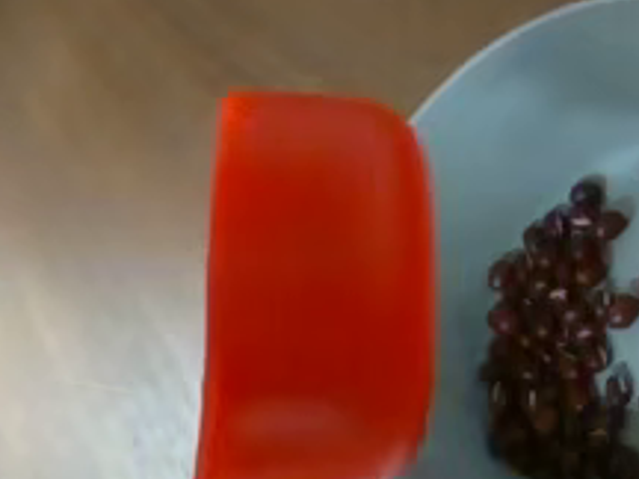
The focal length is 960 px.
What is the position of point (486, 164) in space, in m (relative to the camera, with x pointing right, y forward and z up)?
(0.040, 0.238, 0.018)

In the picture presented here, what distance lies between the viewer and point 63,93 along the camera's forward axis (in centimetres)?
60.4

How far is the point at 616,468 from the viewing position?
0.215m

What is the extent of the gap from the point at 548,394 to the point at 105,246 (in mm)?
325

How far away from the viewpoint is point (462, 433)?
23.1 centimetres

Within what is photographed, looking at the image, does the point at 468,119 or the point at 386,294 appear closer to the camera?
the point at 386,294

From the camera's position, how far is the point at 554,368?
0.232 meters

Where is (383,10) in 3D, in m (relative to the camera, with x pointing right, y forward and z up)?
(0.025, 0.394, 0.093)

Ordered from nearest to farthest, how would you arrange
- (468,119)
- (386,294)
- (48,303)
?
(386,294) < (468,119) < (48,303)

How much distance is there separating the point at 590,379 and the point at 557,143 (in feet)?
0.183

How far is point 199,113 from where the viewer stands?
0.473 metres

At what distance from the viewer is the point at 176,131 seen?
486 millimetres

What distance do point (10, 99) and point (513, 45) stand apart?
0.523 metres

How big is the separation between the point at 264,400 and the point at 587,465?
141 millimetres

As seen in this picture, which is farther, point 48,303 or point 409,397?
point 48,303

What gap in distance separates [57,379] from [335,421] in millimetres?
429

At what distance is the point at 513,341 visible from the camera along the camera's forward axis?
0.784 feet

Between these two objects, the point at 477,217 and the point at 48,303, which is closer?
the point at 477,217

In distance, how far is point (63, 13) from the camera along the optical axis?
2.105 ft

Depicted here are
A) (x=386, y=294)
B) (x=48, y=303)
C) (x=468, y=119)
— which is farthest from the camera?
(x=48, y=303)

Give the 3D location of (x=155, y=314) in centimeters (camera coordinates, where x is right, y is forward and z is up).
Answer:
(-7.9, 45.1, -3.6)

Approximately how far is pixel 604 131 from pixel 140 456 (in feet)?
0.894

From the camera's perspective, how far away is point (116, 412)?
45.0cm
